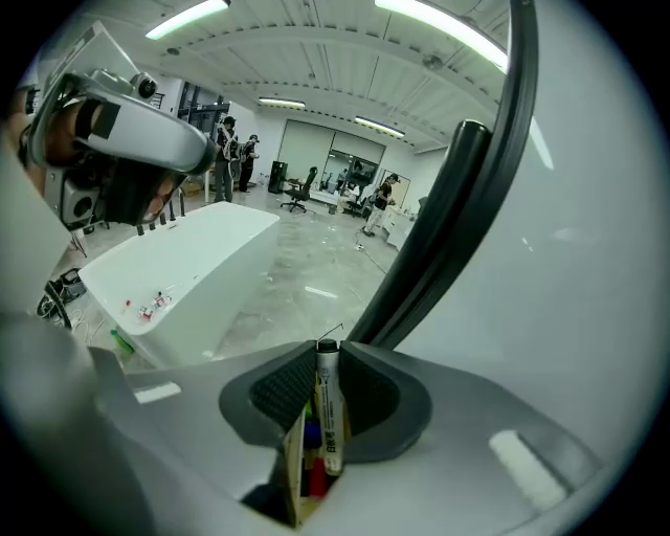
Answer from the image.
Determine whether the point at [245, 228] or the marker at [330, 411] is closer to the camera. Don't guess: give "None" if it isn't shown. The closer one is the marker at [330, 411].
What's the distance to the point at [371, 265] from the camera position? Somewhere near 2.51 m.
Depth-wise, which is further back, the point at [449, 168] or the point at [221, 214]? That's the point at [221, 214].
